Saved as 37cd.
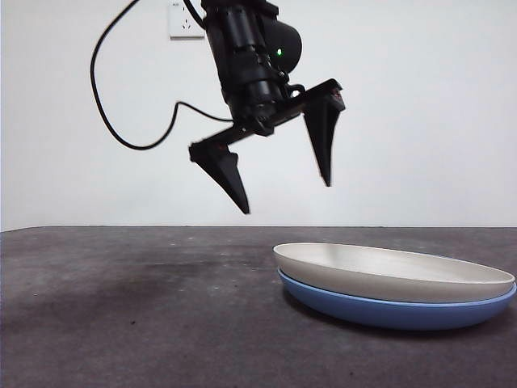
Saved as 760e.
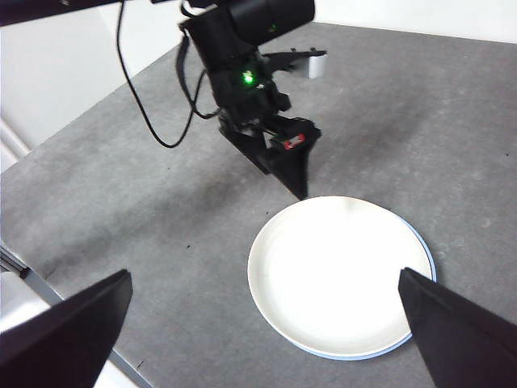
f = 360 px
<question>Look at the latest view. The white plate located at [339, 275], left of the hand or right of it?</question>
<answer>Confirmed: right.</answer>
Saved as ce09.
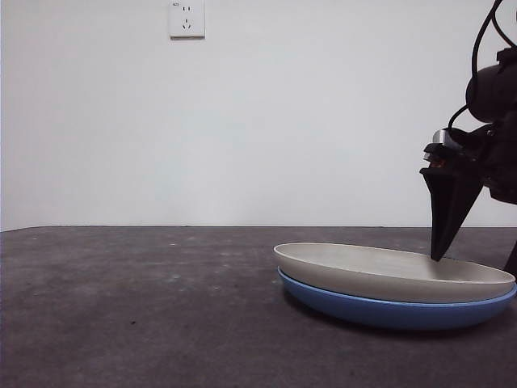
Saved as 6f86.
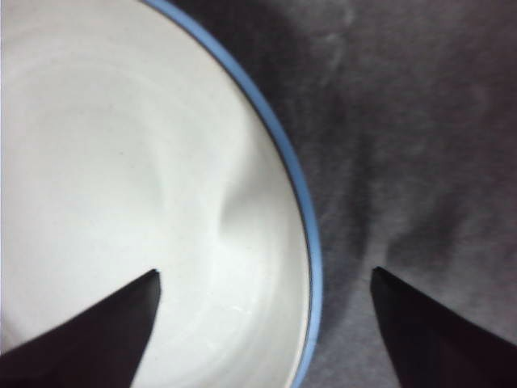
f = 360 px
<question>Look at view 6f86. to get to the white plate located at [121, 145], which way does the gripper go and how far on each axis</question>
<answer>You'd move 62 mm to the left, 34 mm up and 49 mm forward.</answer>
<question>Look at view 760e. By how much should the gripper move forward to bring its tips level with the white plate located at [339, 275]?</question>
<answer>262 mm or so.</answer>
